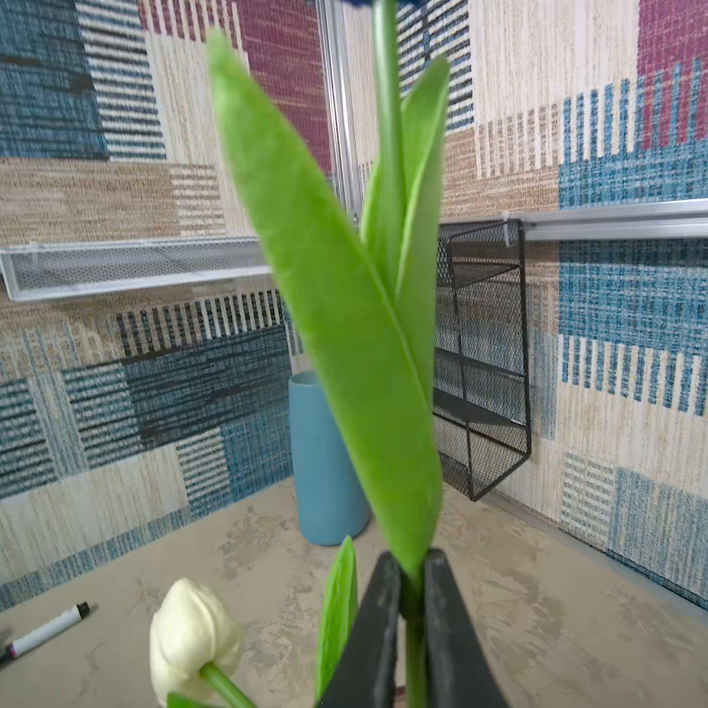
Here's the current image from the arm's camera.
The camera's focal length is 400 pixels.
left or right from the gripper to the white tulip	Left
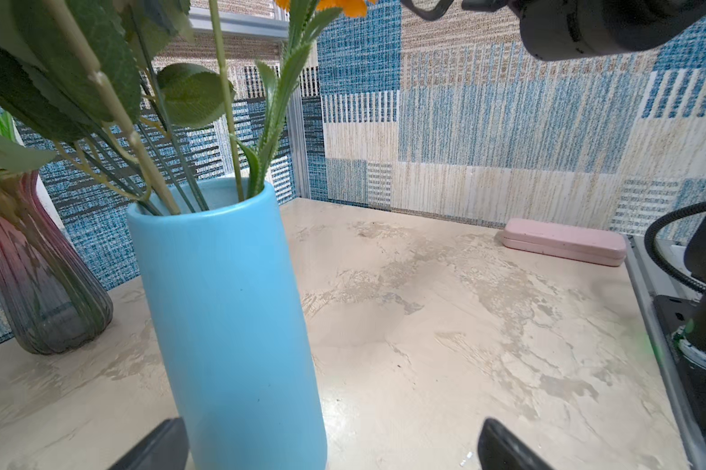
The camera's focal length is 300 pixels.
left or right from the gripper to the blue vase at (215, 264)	Left
